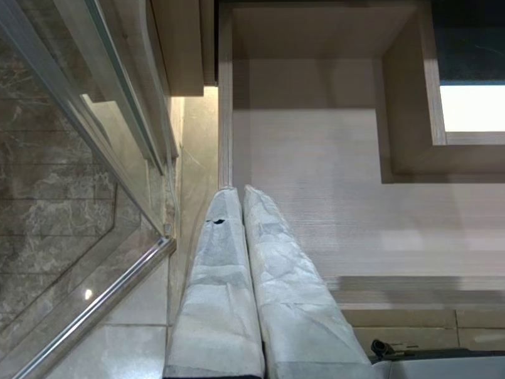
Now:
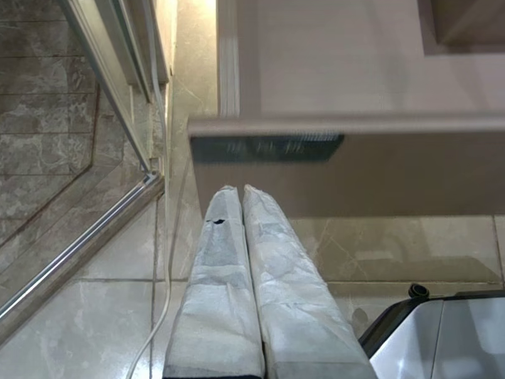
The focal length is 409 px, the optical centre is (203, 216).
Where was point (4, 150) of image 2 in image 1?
[40, 213]
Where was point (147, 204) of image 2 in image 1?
[161, 260]
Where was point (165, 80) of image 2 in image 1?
[175, 155]
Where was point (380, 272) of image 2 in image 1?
[354, 318]
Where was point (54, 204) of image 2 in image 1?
[83, 261]
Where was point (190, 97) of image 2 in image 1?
[196, 166]
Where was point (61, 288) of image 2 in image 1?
[90, 332]
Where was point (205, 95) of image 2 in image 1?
[209, 164]
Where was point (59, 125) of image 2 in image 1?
[86, 192]
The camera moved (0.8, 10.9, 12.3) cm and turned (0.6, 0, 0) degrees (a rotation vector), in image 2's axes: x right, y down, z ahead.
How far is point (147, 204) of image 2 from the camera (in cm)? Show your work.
Match in image 1: (161, 260)
Lens distortion: small
Corrected for the turn = (161, 260) rotated by (-0.6, 0, 0) degrees = (161, 264)
Parallax in y = 264 - 204 = 60 px
Pixels from centre = 264 - 216 = 48 px
Depth = (focal length × move down - pixels from centre × move ahead) / parallax = (409 × 10.9 - 48 × 12.3) / 60 = (4458.1 - 590.4) / 60 = 3867.7 / 60 = 64.5 cm
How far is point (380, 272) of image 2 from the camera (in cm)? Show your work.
Match in image 1: (354, 318)
Lens distortion: small
Corrected for the turn = (354, 318) rotated by (-0.6, 0, 0) degrees = (354, 323)
Parallax in y = 323 - 272 = 51 px
Pixels from centre = 323 - 216 = 107 px
Depth = (focal length × move down - pixels from centre × move ahead) / parallax = (409 × 10.9 - 107 × 12.3) / 51 = (4458.1 - 1316.1) / 51 = 3142 / 51 = 61.6 cm
